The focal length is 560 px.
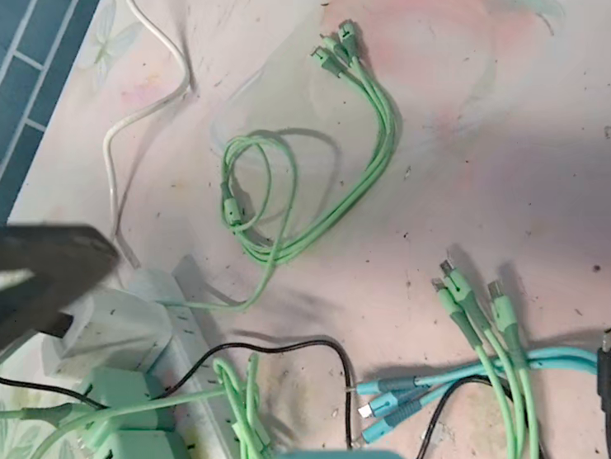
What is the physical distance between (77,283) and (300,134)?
0.892 ft

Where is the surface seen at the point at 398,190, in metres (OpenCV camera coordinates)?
(0.056, -0.021, 0.327)

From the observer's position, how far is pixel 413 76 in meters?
0.345

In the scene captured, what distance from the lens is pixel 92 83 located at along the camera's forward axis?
62.6 cm

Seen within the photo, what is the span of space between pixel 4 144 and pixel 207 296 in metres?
0.444

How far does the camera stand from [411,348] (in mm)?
291

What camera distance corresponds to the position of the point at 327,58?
1.281ft

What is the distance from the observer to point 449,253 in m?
0.294

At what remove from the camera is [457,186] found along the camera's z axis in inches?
11.90

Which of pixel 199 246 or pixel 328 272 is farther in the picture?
pixel 199 246

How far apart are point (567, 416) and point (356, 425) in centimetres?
10.9

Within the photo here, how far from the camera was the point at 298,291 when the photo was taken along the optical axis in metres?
0.352

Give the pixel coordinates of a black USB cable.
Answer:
[609, 366]

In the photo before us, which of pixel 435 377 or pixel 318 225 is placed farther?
pixel 318 225

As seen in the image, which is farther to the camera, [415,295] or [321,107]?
[321,107]

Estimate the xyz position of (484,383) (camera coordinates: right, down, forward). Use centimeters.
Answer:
(8.6, 6.9, 26.3)

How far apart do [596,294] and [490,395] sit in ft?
0.214

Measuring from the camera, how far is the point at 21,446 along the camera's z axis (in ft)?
1.643
